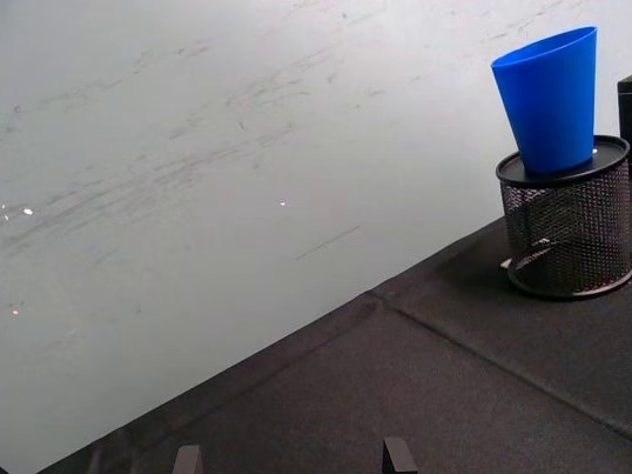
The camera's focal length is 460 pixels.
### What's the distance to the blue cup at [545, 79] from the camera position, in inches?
11.5 in

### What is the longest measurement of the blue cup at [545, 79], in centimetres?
9.4 cm

